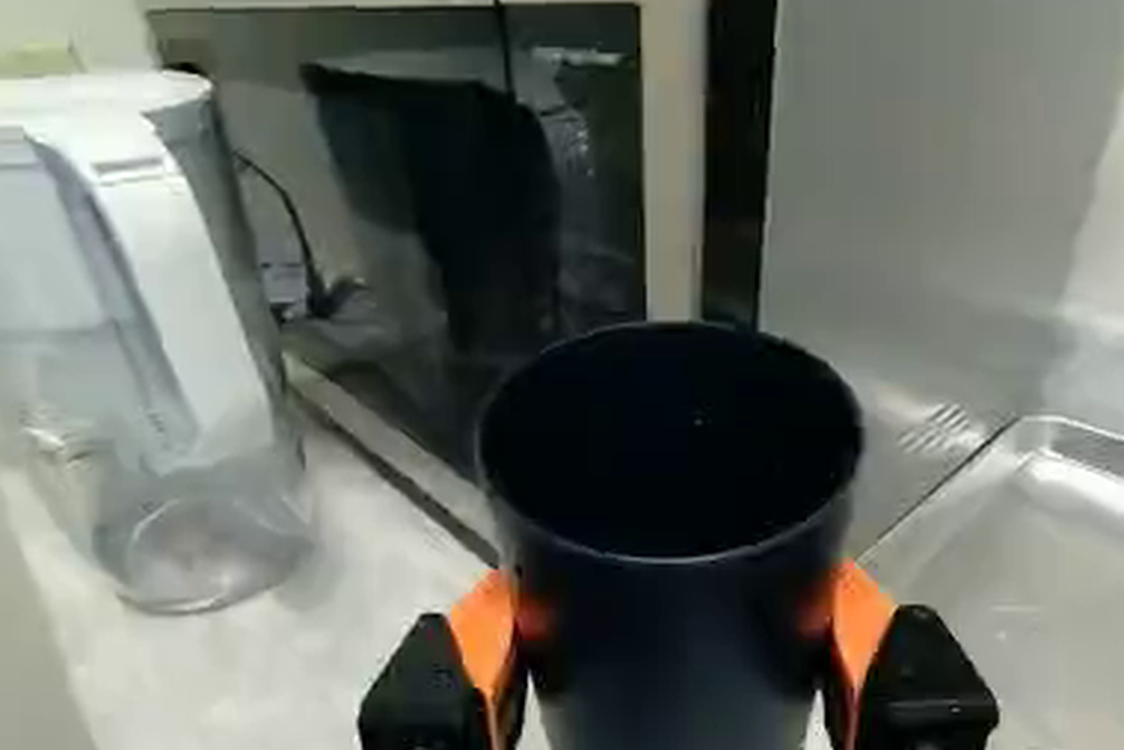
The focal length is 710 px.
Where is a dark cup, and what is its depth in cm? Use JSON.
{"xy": [671, 463], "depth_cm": 19.2}
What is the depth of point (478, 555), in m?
0.441
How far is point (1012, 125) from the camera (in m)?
0.322
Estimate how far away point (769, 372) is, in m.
0.176
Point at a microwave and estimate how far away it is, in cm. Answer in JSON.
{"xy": [671, 72], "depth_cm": 18.4}
